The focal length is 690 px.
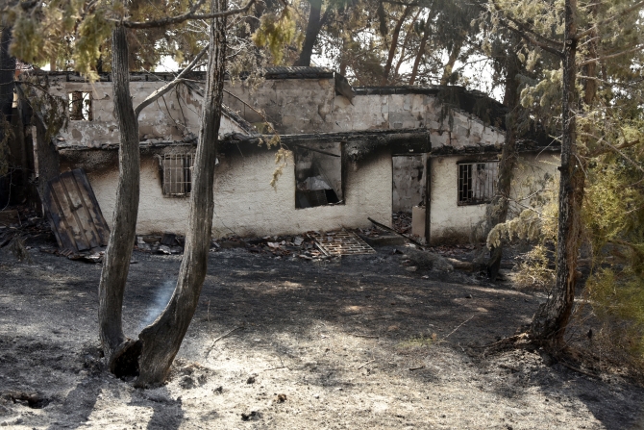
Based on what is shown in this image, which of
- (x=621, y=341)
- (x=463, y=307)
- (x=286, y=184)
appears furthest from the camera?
(x=286, y=184)

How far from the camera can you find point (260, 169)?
55.6 ft

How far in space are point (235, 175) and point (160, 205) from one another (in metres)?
1.91

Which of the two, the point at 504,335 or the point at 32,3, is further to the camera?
the point at 504,335

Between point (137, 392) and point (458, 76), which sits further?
point (458, 76)

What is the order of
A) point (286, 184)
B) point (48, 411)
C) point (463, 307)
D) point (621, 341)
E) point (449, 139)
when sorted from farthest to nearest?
point (449, 139), point (286, 184), point (463, 307), point (621, 341), point (48, 411)

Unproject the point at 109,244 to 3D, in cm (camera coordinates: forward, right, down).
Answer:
(790, -242, 34)

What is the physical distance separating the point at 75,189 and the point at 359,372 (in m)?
9.08

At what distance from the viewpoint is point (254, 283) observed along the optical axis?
13.2 metres

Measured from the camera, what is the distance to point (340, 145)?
59.3ft

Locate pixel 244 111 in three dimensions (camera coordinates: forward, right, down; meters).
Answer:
(20.20, -2.25, -3.02)

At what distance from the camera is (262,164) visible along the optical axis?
55.6ft

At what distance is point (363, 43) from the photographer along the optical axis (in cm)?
2708

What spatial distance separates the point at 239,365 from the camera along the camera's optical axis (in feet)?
28.7

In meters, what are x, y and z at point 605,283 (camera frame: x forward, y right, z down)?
(8.93, 3.64, 0.88)

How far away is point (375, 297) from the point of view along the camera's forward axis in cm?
1247

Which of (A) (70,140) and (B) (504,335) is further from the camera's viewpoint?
(A) (70,140)

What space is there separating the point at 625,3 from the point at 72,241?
11.1m

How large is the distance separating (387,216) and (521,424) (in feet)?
36.5

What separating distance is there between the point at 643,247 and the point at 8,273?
10125 millimetres

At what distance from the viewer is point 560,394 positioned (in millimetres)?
8164

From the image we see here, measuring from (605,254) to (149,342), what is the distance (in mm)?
5976

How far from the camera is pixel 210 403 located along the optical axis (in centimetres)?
747
